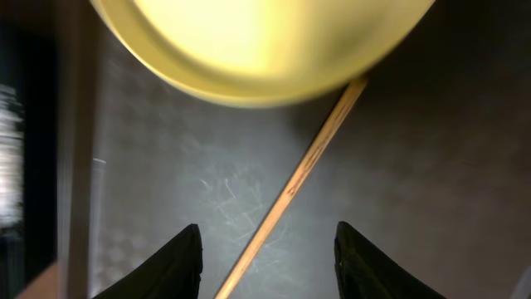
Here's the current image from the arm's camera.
Prompt: Hey, is the hand aimed at the yellow plate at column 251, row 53 to within about 2 centimetres? Return a boolean.
Response: False

Prompt: How far does the arm still need to advance before the fingertips are even with the yellow plate? Reply in plain English.
Response: Around 8.1 centimetres to go.

